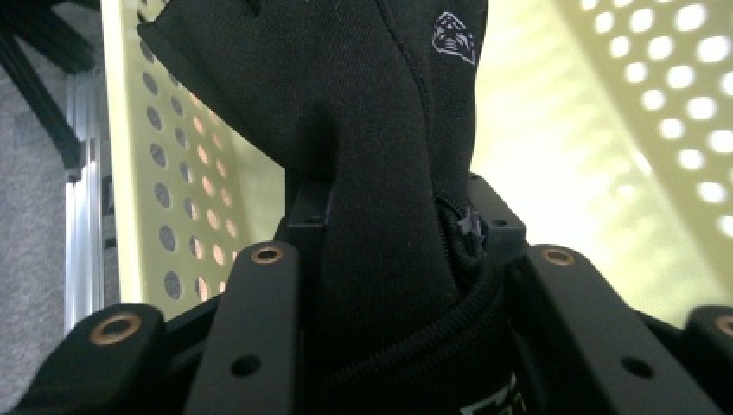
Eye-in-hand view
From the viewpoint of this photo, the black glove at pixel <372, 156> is 8 centimeters away.
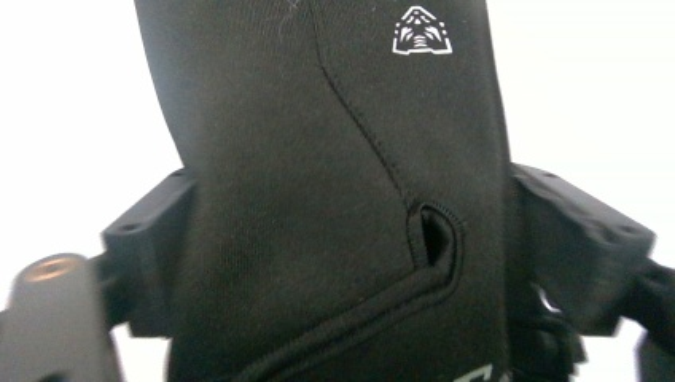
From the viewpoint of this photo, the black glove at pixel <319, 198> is 7 centimeters away.
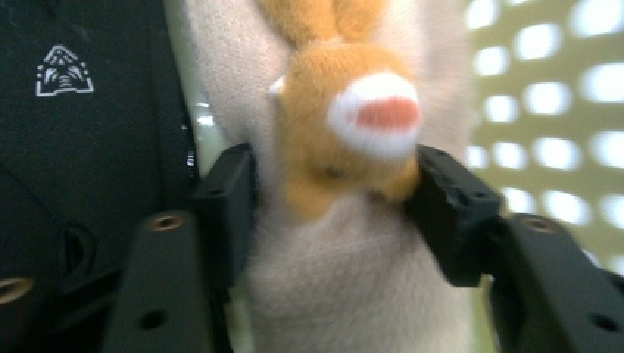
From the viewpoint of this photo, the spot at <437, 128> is 12 centimeters away.
